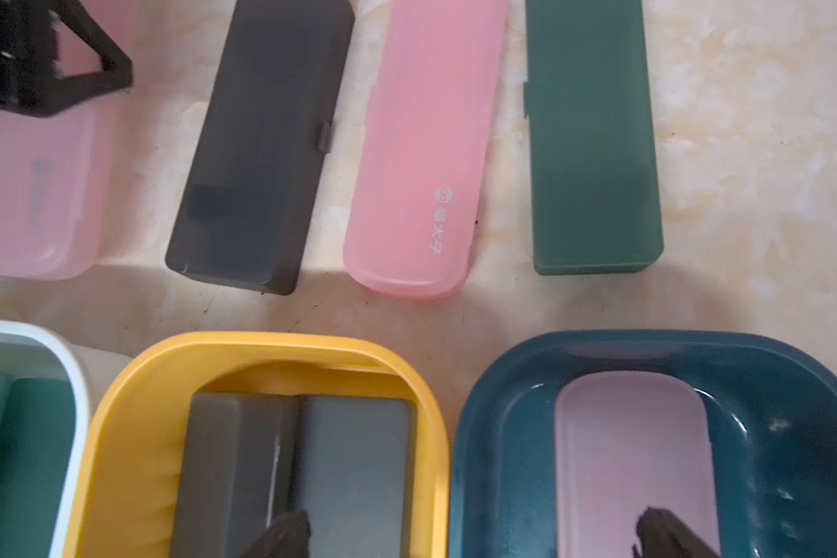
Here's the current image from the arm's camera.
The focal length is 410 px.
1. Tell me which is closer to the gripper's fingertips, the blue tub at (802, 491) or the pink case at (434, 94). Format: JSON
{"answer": "blue tub"}
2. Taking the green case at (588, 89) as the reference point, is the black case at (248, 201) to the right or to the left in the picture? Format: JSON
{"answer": "left"}
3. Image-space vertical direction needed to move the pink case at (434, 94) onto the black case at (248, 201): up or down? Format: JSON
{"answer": "down"}
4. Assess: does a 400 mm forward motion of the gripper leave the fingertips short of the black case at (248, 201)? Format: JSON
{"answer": false}
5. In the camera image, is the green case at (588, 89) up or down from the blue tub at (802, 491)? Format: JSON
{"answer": "up"}
